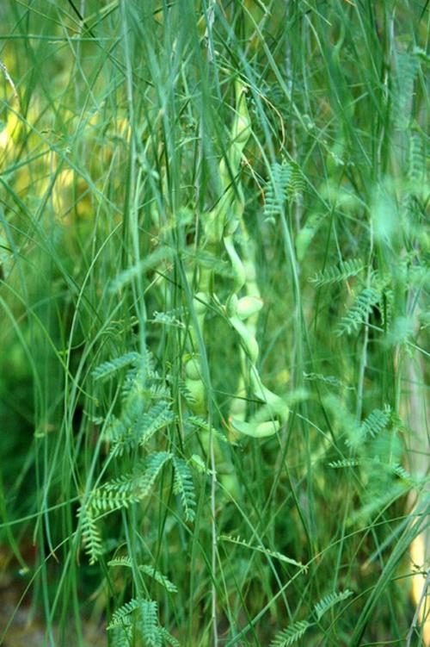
What distance is the twisted pod near (242, 283) from the camera at? A rough figure will do. Answer: 62 centimeters.
100 centimeters — is the fern-like leaf near (184, 487) closer than that to the camera? Write 1 for yes and 0 for no. Answer: 1
between the spot at pixel (380, 463) and the spot at pixel (344, 370) which is further from camera Answer: The spot at pixel (344, 370).
